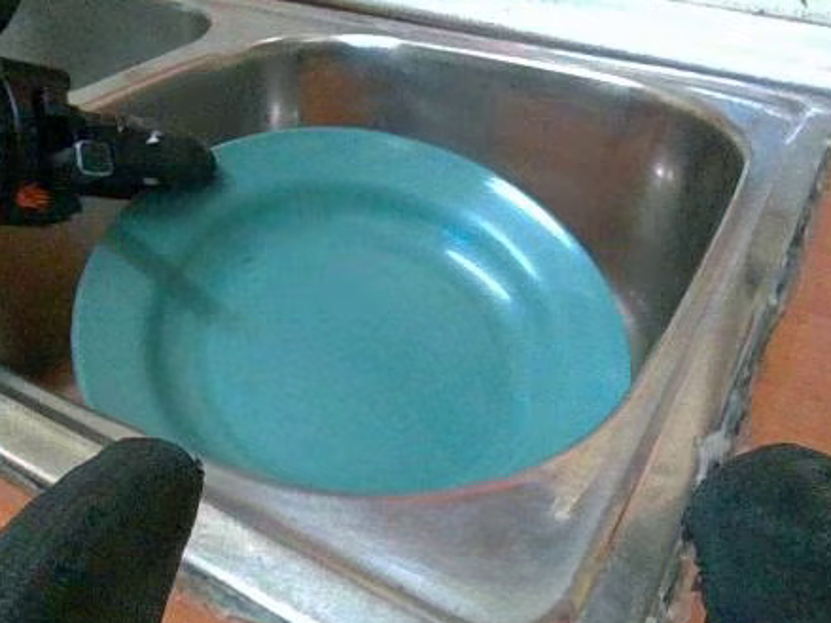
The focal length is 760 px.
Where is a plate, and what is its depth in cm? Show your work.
Location: (356, 315)
Opposite edges: (74, 311), (618, 311)
Size in the image = 618 - 74 = 544 px
Real size ~ 22.0 cm
Depth = focal length * real size / size in the image = 760 * 22.0 / 544 = 30.7 cm
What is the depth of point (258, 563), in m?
0.179
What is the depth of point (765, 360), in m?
0.250
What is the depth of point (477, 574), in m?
0.171
